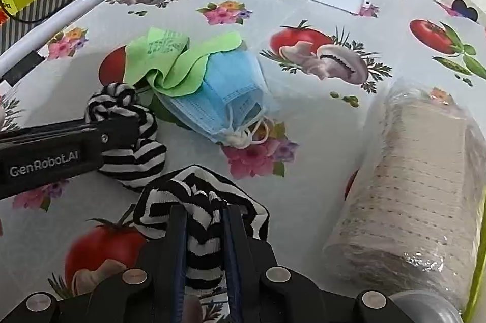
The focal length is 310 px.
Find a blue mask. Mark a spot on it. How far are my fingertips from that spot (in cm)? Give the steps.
Where the fingertips would meet: pixel (203, 222), depth ≈ 12.9 cm
Blue mask: pixel (227, 104), depth ≈ 19.7 cm
Ahead = object depth - fingertip depth = 19.7 - 12.9 = 6.8 cm
Right of the fingertips ≈ 1.5 cm
Down from the fingertips ≈ -5.7 cm
Distance = √(ahead² + right² + down²) = √(6.8² + 1.5² + (-5.7)²) = 9.0 cm
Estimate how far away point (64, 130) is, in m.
0.136
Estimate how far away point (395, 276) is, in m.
0.108
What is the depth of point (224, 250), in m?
0.102
